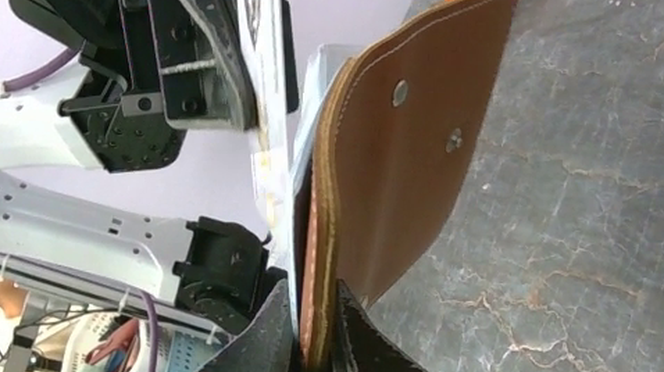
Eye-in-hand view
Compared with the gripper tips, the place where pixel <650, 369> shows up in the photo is lower.
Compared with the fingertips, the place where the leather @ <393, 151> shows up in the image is higher.
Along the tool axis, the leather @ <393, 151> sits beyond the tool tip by 31 mm.
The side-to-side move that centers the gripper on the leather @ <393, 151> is 21 mm to the right.
